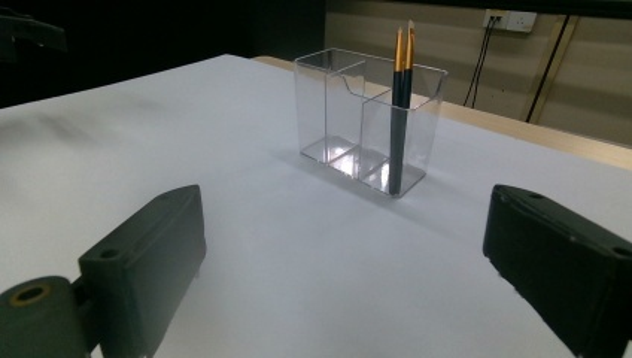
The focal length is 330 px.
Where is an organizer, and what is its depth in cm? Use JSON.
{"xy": [348, 114], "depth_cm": 28.1}
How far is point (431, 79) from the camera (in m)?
0.27
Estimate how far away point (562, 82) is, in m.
1.24
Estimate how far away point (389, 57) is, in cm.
164.9
